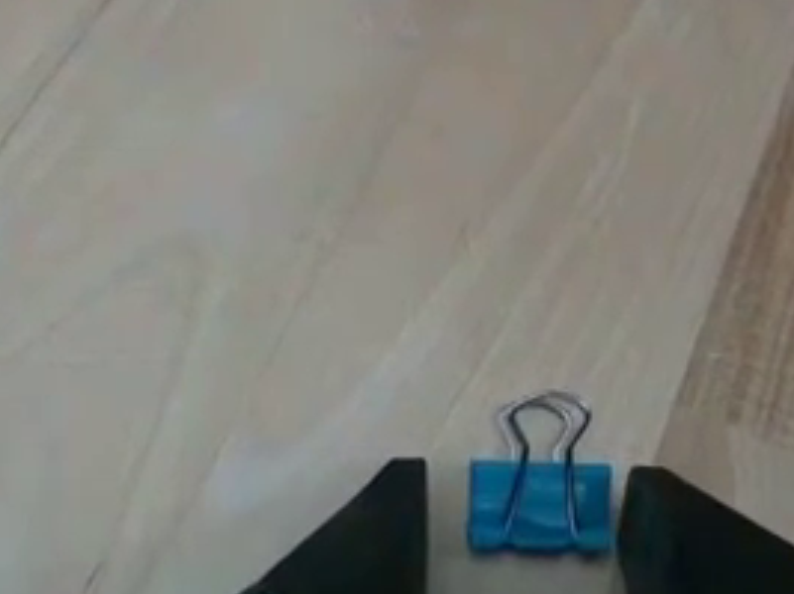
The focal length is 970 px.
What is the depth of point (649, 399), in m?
0.114
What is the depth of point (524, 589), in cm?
10.6
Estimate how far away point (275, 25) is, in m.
0.133
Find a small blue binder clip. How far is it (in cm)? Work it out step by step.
Pixel: (536, 500)
Edges: (539, 393), (539, 550)
Size in pixels = 550 - 393 = 157 px
Physical size ≈ 1.9 cm
Depth = focal length × physical size / size in pixels = 970 × 1.9 / 157 = 11.7 cm
